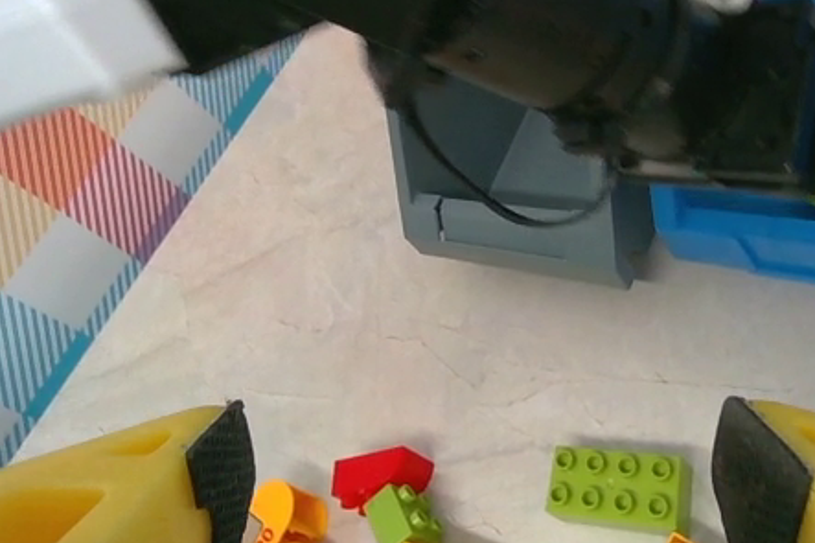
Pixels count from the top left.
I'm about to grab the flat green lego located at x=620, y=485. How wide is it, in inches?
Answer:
1.3 in
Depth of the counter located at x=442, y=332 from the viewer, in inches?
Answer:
18.3 in
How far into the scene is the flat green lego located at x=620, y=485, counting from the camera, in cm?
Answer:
33.3 cm
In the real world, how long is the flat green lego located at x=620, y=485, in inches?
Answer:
2.6 in
